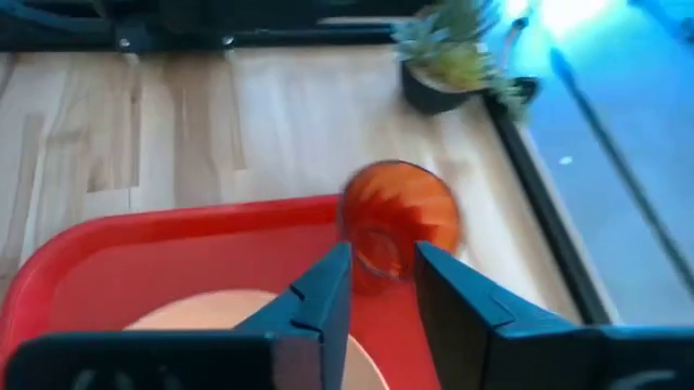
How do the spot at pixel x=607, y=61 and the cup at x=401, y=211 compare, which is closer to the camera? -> the cup at x=401, y=211
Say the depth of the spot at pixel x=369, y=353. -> 311 mm
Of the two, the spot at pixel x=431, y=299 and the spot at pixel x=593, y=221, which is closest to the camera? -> the spot at pixel x=431, y=299
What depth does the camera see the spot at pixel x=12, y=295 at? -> 267 mm
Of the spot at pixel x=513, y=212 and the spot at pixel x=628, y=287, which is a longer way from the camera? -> the spot at pixel x=628, y=287
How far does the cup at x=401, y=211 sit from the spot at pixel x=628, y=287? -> 1609 mm
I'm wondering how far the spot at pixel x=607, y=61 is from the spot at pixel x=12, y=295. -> 2598 mm
